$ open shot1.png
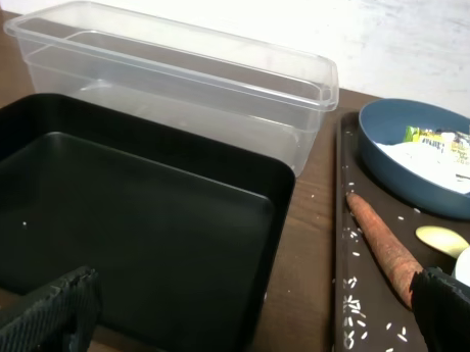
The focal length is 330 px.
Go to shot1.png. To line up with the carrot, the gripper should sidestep right.
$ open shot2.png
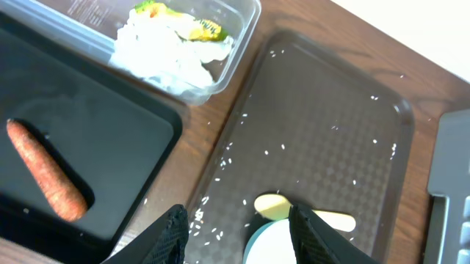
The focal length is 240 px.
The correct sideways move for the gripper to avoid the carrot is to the right.
